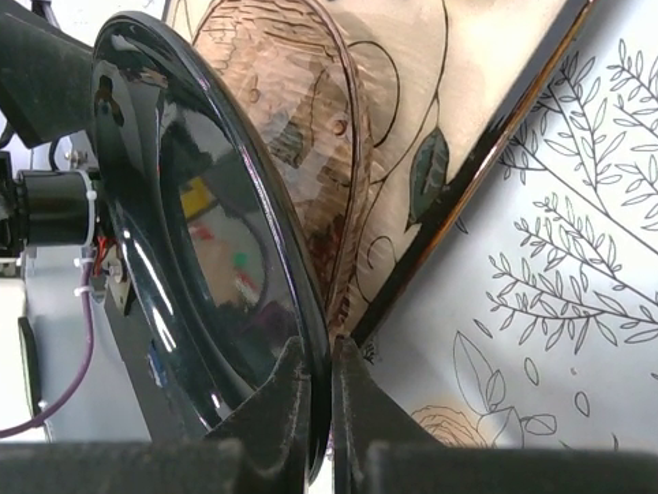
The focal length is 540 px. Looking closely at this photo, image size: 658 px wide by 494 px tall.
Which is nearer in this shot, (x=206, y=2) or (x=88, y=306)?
(x=206, y=2)

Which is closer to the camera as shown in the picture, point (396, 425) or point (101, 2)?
point (396, 425)

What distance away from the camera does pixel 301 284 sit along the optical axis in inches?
4.22

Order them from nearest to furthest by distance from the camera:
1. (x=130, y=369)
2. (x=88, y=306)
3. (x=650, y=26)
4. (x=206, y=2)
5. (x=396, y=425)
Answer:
(x=396, y=425) < (x=650, y=26) < (x=206, y=2) < (x=130, y=369) < (x=88, y=306)

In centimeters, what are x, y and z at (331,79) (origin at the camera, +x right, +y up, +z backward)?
(0.1, 5.9, -19.3)

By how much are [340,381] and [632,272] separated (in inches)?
2.89

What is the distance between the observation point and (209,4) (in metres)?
0.254

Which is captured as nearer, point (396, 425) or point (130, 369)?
point (396, 425)

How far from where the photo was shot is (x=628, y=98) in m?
0.124

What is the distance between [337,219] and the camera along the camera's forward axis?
0.191 meters

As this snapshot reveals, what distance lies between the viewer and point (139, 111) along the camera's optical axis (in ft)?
0.601

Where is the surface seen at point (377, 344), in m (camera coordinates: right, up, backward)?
(0.018, -0.036, -0.194)

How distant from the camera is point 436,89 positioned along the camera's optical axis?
15.4 centimetres

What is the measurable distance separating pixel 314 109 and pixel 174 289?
9.0cm

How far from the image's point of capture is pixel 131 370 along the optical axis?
427mm

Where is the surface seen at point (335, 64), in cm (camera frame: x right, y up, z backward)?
(0.2, 6.3, -19.1)

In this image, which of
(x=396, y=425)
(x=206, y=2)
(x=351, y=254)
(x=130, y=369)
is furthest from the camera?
(x=130, y=369)

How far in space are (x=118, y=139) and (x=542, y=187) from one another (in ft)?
0.490

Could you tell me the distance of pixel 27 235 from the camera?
0.412m

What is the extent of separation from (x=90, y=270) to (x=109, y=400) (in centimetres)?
12.2

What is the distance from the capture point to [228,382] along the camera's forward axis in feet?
0.633

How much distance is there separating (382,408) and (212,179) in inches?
4.35

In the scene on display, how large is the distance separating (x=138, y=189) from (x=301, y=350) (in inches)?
4.58
